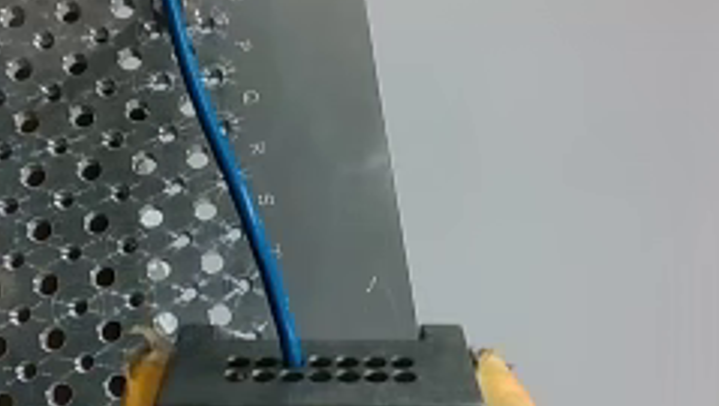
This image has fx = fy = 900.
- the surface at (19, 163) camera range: 0.323 m
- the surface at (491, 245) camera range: 0.355 m
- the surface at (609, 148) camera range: 0.371 m
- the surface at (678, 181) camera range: 0.374 m
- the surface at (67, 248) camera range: 0.322 m
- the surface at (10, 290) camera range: 0.314 m
